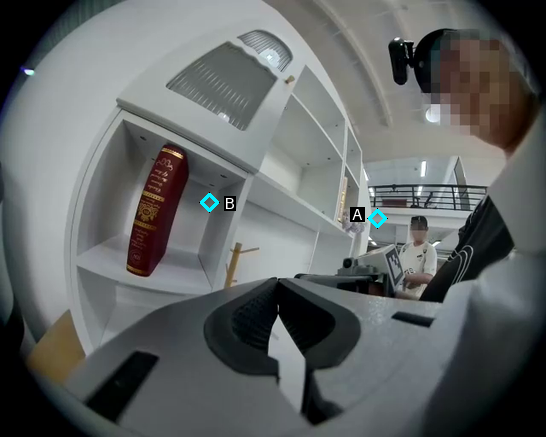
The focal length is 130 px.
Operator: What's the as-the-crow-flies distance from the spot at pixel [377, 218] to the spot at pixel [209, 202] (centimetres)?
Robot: 397.4 cm
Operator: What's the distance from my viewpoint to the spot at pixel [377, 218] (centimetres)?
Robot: 296.7 cm
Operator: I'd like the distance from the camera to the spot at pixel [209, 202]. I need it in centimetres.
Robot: 40.7 cm
